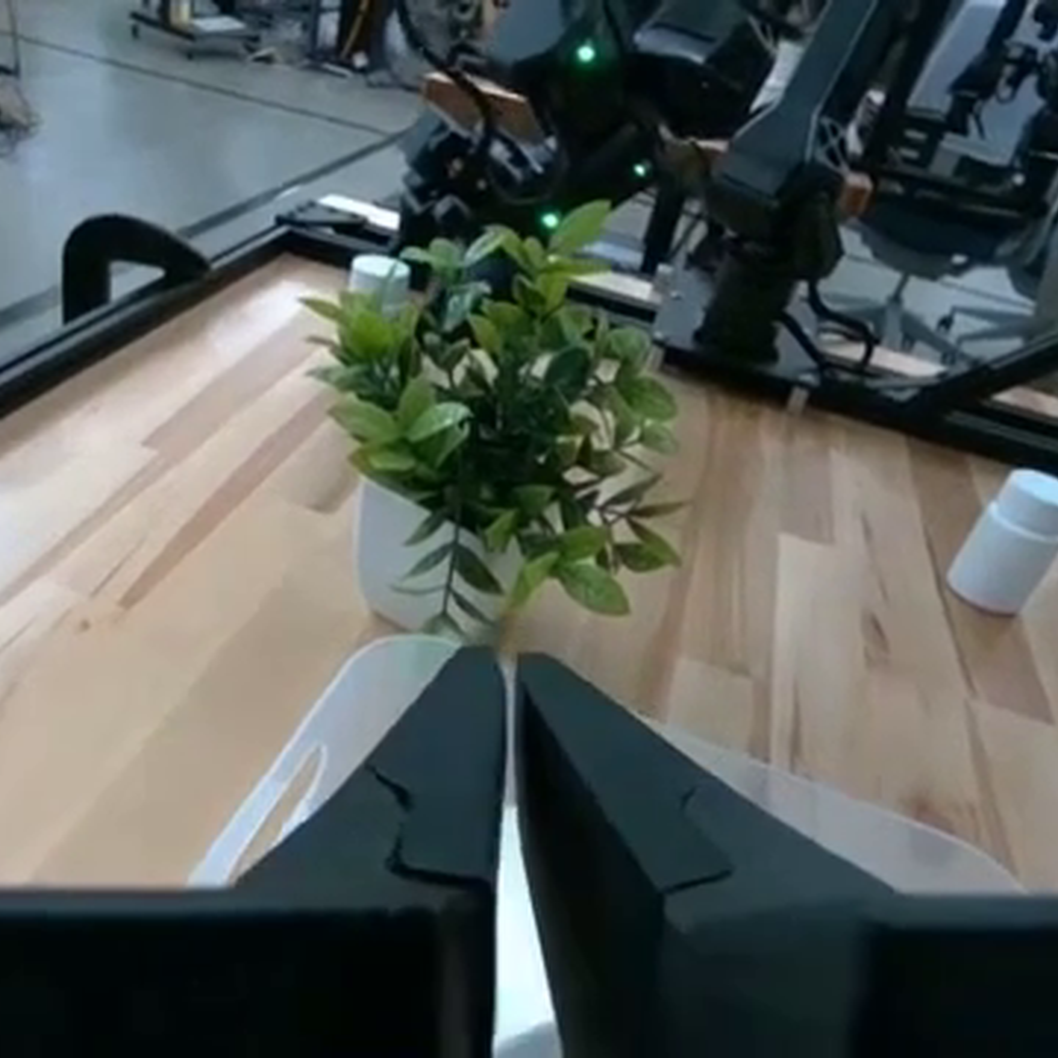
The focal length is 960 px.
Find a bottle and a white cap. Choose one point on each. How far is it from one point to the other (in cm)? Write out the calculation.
Bottle: pixel (1006, 553), depth ≈ 49.3 cm
White cap: pixel (1041, 501), depth ≈ 47.8 cm
Gap in the image plane ≈ 2.9 cm
Depth gap = 49.3 - 47.8 = 1.5 cm
Straight-line distance = √(gap in the image plane² + depth gap²) = √(2.9² + 1.5²) = 3.3 cm
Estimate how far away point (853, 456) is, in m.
0.641
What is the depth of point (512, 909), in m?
0.307
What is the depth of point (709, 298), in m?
0.708
